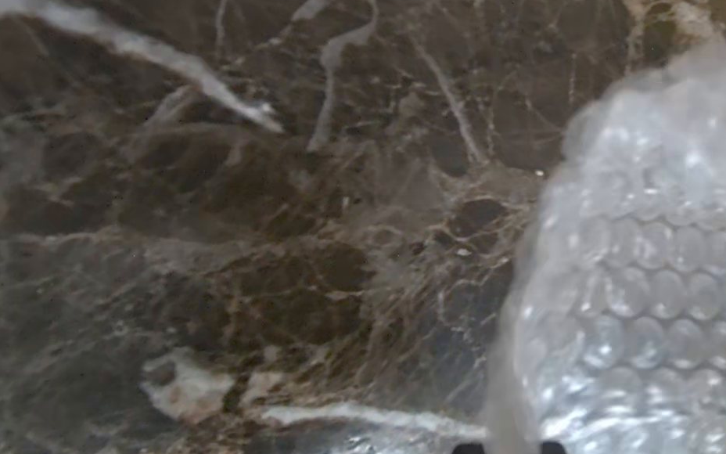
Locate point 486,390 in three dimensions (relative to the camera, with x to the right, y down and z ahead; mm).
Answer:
(33, 40, 139)

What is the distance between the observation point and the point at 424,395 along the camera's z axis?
0.136 meters

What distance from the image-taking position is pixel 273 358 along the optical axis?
131 mm

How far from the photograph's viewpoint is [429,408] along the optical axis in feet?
0.449

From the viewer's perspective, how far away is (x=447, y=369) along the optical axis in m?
0.137

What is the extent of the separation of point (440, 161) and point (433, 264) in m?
0.025

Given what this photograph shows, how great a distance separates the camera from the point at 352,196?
13.0cm

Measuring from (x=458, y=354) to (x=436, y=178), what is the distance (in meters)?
0.043

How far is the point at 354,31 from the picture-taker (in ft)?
0.418

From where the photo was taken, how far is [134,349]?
0.127 metres

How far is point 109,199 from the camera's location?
0.405 feet

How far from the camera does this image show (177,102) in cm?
12.4

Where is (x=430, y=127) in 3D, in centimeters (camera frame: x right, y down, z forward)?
(1.7, -2.3, 13.2)

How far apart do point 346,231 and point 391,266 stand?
0.014 metres

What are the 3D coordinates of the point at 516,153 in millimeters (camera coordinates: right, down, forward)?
(41, -18, 135)

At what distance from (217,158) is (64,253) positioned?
0.105ft

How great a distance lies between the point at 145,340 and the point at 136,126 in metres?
0.041

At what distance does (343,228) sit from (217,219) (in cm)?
2.6
